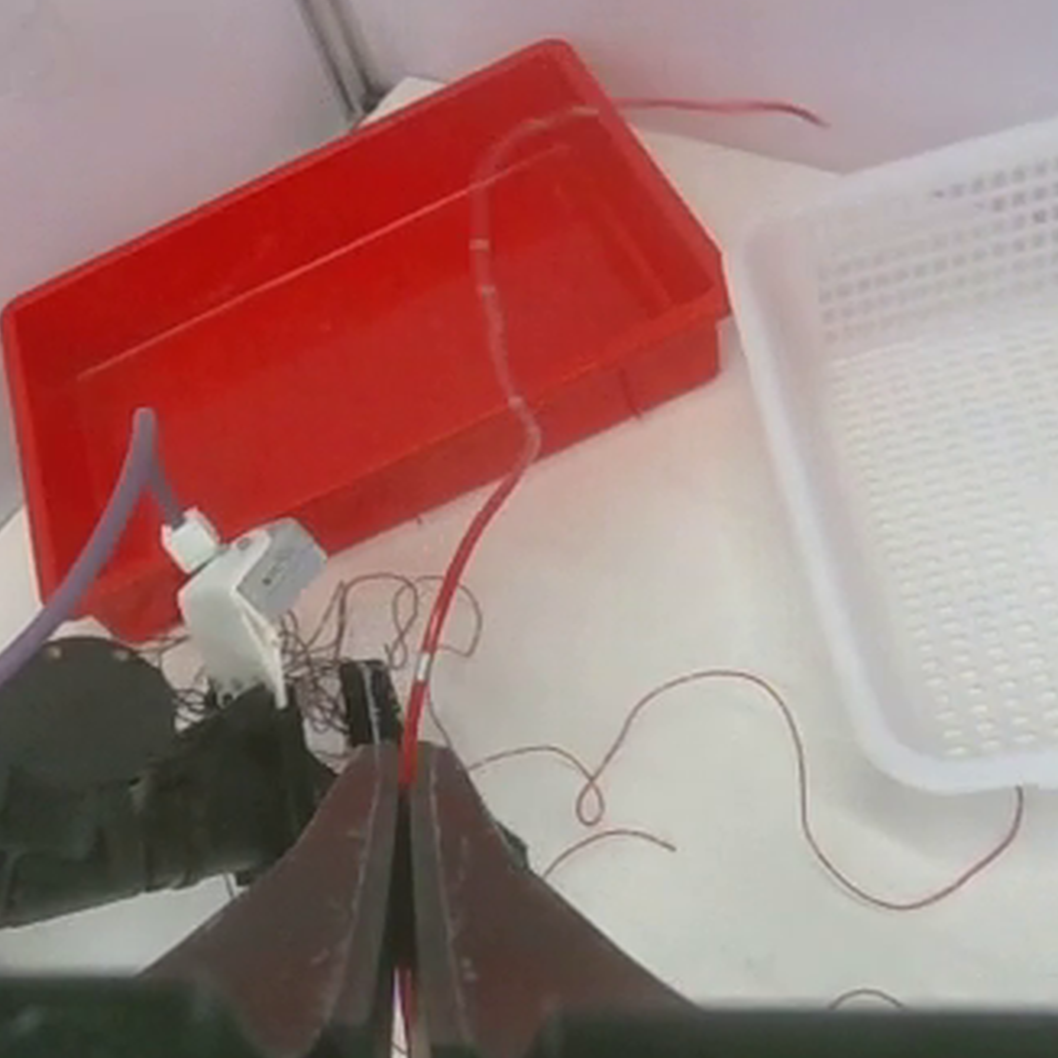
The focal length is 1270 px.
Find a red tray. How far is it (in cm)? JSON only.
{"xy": [299, 325], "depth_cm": 89.9}
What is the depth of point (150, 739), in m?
0.420
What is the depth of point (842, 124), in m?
0.787
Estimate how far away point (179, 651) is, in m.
0.781
